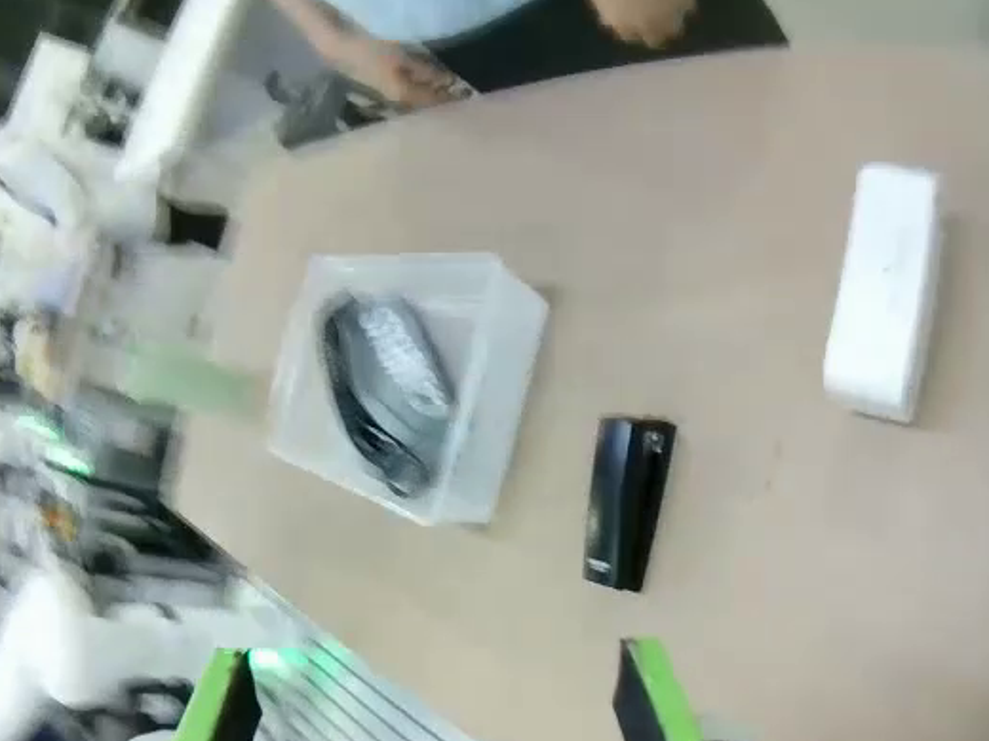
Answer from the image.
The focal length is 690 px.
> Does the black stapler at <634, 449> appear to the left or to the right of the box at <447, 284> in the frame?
Right.
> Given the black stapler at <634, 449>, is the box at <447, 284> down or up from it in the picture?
Up.
